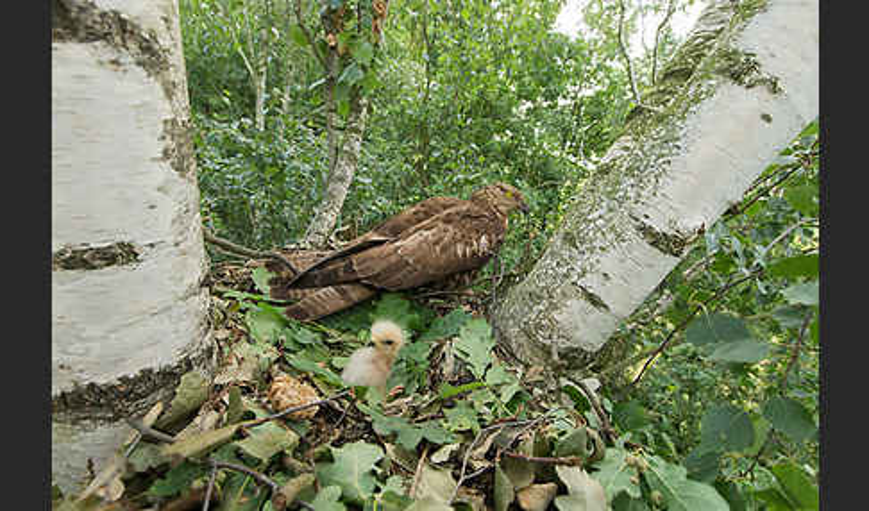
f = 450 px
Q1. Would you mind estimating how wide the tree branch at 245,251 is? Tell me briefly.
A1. Maybe 1.4 cm.

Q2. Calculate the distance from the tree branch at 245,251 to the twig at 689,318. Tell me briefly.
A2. Roughly 77.9 cm.

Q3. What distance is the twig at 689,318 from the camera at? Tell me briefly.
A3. That's 67.4 cm.

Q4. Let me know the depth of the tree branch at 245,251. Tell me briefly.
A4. Its depth is about 88.1 cm.

